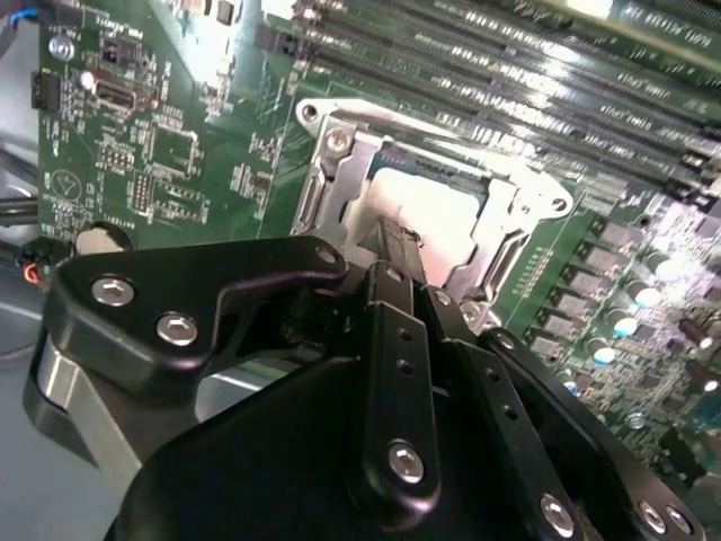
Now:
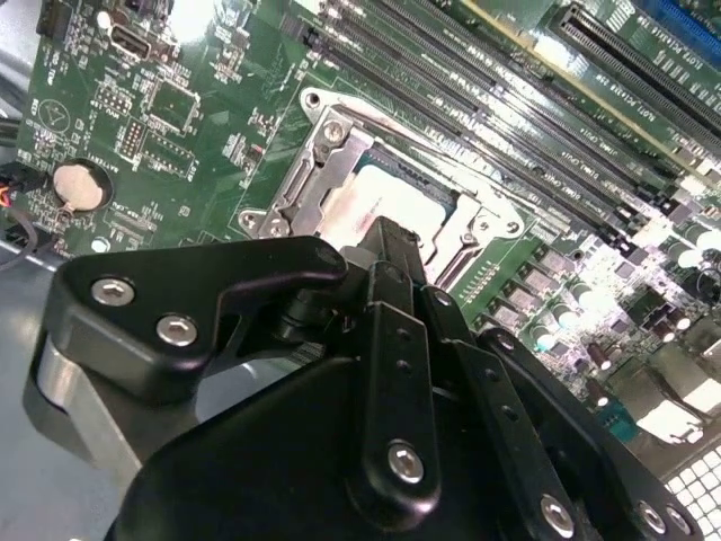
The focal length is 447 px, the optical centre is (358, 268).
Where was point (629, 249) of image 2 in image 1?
[708, 202]
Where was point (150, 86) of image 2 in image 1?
[147, 135]
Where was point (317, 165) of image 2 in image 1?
[327, 179]
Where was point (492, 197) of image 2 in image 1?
[529, 176]
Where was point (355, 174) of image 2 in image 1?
[370, 180]
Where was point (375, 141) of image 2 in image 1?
[385, 141]
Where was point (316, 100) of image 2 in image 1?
[313, 112]
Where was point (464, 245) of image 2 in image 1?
[507, 234]
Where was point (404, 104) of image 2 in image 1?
[408, 93]
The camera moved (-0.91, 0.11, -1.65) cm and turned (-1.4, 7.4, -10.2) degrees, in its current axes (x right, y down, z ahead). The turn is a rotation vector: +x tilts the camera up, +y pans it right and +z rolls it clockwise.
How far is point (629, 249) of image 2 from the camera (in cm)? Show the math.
Same point in image 1: (708, 202)
Lens distortion: small
Corrected for the turn = (708, 202) rotated by (1.4, -7.4, 10.2) degrees = (630, 250)
Disparity in x = 630 − 629 = 1 px, too small to triangulate
Depth ≈ 17.1 cm
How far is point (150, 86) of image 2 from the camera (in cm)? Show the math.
Same point in image 1: (147, 135)
Lens distortion: small
Corrected for the turn = (147, 135) rotated by (1.4, -7.4, 10.2) degrees = (100, 70)
Disparity in x = 100 − 150 = -50 px
Pixels from centre = 100 − 358 = -258 px
Depth = (focal length × move right − pixels from centre × move ahead) ÷ disparity = (447 × (-0.91) − (-258) × (-1.65)) ÷ (-50) = (-406.77 − 425.7) ÷ (-50) = -832.47 ÷ (-50) = 16.6 cm
